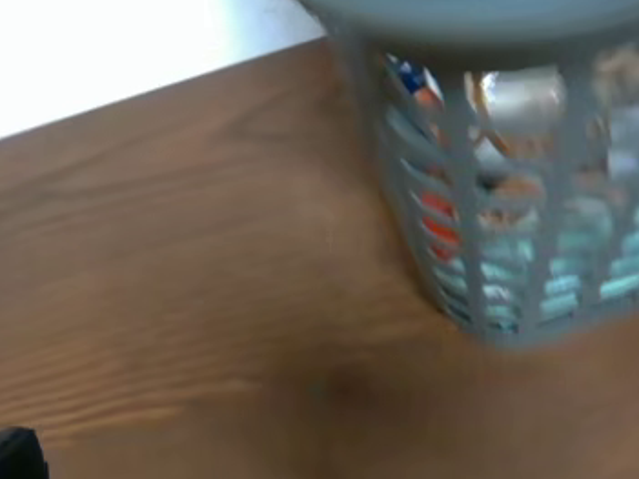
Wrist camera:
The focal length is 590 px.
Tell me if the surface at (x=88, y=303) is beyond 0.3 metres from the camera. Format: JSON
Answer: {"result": true}
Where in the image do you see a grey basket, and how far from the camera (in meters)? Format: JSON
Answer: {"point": [537, 26], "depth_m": 0.150}
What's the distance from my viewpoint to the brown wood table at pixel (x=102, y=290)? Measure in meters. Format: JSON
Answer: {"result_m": 0.467}
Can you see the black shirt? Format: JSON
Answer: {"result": false}
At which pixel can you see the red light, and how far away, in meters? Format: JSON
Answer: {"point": null, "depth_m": null}
